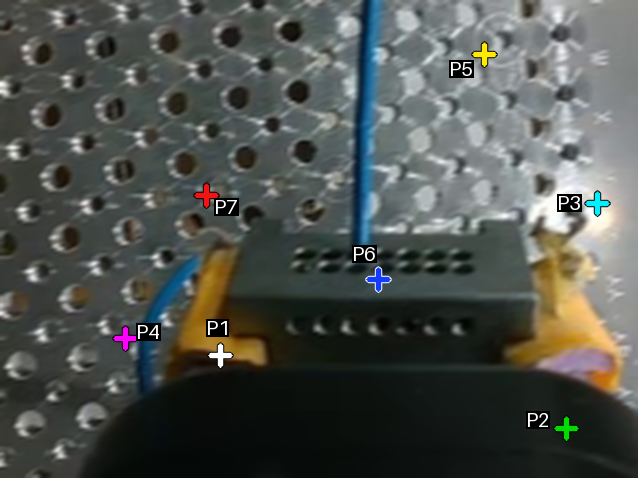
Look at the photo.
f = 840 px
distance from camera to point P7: 29 centimeters.
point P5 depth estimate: 29 centimeters.
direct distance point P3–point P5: 7 centimeters.
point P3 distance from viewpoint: 30 centimeters.
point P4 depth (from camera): 30 centimeters.
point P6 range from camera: 12 centimeters.
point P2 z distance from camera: 8 centimeters.
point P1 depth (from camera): 12 centimeters.
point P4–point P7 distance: 6 centimeters.
